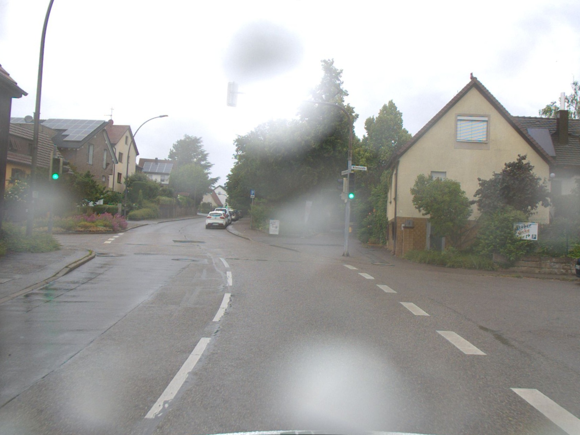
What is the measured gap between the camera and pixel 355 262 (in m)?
21.5

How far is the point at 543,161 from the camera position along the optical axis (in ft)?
86.6

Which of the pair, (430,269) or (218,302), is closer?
(218,302)

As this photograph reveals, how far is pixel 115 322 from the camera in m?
8.34

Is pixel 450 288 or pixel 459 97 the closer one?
pixel 450 288

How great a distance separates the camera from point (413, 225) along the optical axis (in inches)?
1006

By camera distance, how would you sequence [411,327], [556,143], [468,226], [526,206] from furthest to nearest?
[556,143]
[468,226]
[526,206]
[411,327]

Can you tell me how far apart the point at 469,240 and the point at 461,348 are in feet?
62.6

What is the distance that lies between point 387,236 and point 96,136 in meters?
46.8

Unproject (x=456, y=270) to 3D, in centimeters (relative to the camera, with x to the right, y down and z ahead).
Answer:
(593, 180, 2070)

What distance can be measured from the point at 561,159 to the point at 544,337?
26.1 meters

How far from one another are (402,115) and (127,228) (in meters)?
33.4

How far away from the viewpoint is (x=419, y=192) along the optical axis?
24.5 metres

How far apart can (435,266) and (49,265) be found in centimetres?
1381

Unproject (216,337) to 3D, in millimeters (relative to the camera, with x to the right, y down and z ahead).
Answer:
(-938, 1456, 7493)

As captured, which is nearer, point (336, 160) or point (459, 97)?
point (459, 97)

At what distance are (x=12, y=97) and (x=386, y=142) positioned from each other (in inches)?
1803

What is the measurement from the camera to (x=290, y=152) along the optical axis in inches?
1772

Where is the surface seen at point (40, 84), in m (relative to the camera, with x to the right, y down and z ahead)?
(-7.68, -3.91, 18.09)

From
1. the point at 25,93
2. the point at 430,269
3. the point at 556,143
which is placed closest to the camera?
the point at 25,93

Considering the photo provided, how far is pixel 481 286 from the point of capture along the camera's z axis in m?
15.1

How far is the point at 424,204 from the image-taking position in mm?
24211

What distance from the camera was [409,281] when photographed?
613 inches
